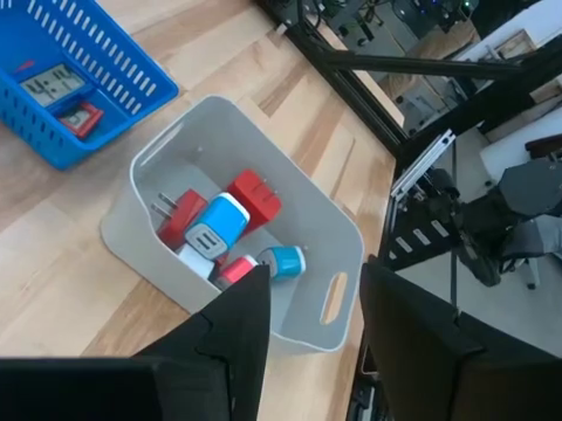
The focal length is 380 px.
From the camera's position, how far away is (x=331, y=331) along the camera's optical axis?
292 millimetres

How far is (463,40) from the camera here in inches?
69.71

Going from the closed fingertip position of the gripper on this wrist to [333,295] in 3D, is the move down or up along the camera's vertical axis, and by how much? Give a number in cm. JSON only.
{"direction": "down", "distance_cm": 5.9}

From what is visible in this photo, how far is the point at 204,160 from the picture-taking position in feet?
1.193

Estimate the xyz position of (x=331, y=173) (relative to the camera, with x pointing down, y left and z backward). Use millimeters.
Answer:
(-52, -73, -540)

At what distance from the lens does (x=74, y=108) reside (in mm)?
301

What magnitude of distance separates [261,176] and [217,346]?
29.8cm

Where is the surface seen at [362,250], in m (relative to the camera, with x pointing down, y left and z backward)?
(0.037, -0.075, -0.350)

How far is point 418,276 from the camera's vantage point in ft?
7.818

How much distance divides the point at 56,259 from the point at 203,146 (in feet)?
0.510

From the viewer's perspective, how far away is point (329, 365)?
372 mm

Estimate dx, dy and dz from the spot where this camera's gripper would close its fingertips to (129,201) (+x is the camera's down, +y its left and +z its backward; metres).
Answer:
(-0.026, 0.103, -0.122)

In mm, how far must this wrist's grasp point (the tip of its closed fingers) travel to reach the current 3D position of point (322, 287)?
249

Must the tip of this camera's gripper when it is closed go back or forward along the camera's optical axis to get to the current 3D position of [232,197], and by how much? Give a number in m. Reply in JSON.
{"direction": "forward", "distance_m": 0.191}

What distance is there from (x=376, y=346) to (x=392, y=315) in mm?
15

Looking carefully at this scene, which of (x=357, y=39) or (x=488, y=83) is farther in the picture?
(x=357, y=39)

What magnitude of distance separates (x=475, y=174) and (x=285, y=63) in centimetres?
414.5

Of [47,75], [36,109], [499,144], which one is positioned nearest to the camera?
[36,109]

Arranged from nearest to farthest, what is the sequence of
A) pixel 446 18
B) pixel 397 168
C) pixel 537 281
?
pixel 397 168
pixel 446 18
pixel 537 281

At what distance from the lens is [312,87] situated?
2.032 feet

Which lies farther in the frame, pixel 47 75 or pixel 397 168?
pixel 397 168

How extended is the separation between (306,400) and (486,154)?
5.187 m

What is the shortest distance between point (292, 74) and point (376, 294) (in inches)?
21.96

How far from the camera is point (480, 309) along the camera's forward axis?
2.741 metres

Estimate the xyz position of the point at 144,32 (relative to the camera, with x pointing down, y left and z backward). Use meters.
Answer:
(-0.195, 0.149, -0.416)

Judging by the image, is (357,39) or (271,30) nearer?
(271,30)

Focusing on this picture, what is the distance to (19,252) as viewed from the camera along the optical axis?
24.4 cm
